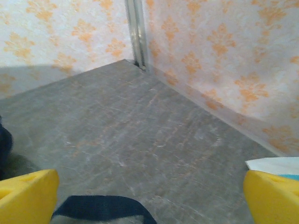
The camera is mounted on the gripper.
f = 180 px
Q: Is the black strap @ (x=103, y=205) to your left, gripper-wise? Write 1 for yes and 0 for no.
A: 1
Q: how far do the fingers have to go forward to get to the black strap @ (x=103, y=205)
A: Approx. 2.3 inches.
